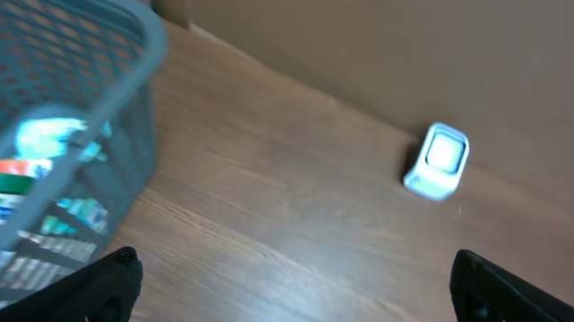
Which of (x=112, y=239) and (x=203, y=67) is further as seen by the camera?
(x=203, y=67)

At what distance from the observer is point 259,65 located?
2.264ft

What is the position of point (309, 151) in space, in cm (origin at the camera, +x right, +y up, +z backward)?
(4.6, 2.0, -60.9)

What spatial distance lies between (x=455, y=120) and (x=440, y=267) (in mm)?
304

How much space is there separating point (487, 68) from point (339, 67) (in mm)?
276

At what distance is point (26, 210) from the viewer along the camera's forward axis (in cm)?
20.8

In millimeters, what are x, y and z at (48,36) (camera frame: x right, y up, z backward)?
(-305, 159, -375)

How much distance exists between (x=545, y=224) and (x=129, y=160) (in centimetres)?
84.0

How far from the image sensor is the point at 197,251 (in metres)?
0.476

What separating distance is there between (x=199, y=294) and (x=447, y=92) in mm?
580

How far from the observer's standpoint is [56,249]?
0.291 metres

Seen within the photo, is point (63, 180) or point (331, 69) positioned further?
point (331, 69)

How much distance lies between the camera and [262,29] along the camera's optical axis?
2.156ft

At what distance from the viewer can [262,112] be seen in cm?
62.9

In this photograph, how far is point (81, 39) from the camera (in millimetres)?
360

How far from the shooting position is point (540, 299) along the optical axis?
6.4cm

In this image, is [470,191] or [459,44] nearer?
[459,44]

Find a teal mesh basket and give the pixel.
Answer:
[125, 88]
